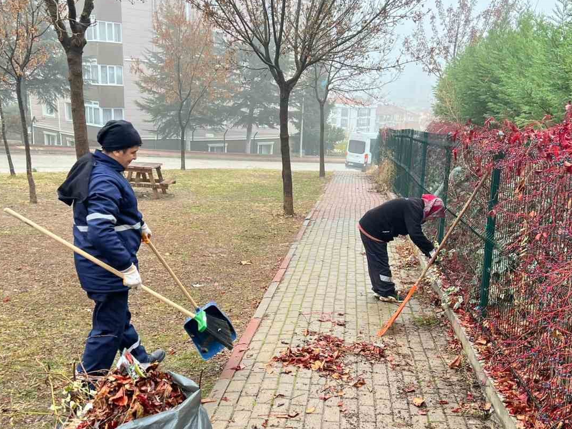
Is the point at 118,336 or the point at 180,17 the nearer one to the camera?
the point at 118,336

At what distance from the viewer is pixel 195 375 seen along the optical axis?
4.36 meters

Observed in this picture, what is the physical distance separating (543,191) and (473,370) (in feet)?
5.62

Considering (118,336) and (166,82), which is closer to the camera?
(118,336)

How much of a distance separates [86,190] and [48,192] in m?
12.7

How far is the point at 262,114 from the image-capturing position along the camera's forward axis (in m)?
46.7

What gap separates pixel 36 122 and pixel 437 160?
50.5 meters

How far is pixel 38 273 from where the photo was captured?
726 centimetres

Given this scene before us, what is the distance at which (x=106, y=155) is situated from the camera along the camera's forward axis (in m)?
3.81

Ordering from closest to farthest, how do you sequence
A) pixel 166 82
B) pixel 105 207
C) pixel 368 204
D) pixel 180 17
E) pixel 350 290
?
pixel 105 207, pixel 350 290, pixel 368 204, pixel 180 17, pixel 166 82

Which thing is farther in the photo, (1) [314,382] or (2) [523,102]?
(2) [523,102]

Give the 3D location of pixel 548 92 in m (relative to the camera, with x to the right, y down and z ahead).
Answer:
(3.11, -1.45, 6.02)

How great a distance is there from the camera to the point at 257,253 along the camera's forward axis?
8778 millimetres

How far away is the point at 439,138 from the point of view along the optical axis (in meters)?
8.21

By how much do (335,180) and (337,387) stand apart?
19.6 m

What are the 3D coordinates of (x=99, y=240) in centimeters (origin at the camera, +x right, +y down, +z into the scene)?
(-124, 18, 359)

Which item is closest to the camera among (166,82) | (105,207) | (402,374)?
(105,207)

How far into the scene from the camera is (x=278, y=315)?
578 centimetres

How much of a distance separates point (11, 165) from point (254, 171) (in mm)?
10972

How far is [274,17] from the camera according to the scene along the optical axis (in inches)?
421

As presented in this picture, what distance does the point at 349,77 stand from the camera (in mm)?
20831

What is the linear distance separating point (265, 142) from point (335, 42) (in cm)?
4663

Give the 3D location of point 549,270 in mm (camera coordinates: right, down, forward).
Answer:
(1674, 357, 3156)
